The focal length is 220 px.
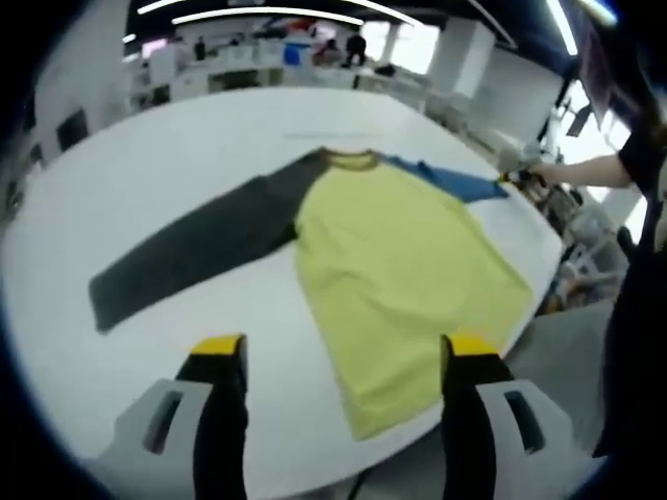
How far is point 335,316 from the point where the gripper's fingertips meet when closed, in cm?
9.3

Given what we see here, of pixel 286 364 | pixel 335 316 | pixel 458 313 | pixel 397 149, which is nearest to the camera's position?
pixel 286 364

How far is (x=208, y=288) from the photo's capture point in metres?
0.204

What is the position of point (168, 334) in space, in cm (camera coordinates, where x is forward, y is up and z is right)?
(15.8, -9.3, -17.6)

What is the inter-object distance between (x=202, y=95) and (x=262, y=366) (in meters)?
2.348

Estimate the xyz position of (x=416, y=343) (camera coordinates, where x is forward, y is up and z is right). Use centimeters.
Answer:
(20.8, -10.5, 7.8)

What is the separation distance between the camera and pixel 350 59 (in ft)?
6.291

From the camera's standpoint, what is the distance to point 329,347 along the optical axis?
0.193m

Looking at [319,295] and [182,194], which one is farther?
[182,194]

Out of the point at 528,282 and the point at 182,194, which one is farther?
the point at 528,282

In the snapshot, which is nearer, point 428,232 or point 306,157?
point 428,232

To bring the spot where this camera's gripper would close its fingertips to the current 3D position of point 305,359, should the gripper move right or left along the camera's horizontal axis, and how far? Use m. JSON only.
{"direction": "left", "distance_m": 0.031}

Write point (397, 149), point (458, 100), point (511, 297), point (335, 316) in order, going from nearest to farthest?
point (335, 316)
point (511, 297)
point (397, 149)
point (458, 100)

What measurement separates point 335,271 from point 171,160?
1.342ft

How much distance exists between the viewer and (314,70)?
170.6cm

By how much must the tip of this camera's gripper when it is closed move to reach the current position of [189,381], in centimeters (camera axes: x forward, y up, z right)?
(-6.6, -0.4, -5.8)

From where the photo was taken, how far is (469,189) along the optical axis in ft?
1.527

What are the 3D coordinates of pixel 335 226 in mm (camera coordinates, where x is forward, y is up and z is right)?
(289, 22, -10)

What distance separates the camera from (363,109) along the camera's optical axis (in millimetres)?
725

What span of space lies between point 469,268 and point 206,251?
0.363 m

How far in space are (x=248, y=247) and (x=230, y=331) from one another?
0.339 ft

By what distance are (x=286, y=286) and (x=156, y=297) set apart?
0.155 metres

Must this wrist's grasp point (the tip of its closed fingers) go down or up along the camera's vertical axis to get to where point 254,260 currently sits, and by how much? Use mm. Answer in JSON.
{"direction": "up", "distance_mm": 31}

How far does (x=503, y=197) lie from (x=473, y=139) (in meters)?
4.530

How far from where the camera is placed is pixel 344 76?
6.295ft

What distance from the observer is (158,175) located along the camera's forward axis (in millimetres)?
299

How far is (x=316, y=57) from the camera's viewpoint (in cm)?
173.4
